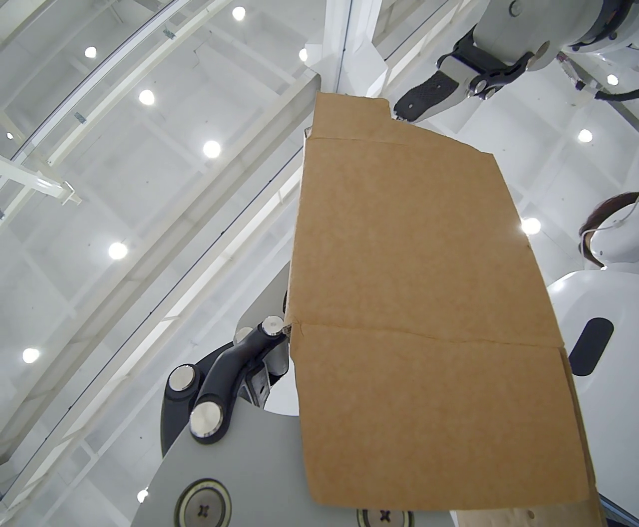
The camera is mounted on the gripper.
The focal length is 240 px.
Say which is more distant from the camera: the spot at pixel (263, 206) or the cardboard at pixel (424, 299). The farther one is the spot at pixel (263, 206).
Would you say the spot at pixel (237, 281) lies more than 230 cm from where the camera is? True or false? true
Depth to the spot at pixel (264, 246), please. 375.9 cm, roughly.
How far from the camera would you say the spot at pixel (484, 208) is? Somewhere near 8.4 cm.
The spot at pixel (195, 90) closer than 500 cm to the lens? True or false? true
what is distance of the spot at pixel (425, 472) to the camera The depth is 4.8 cm.
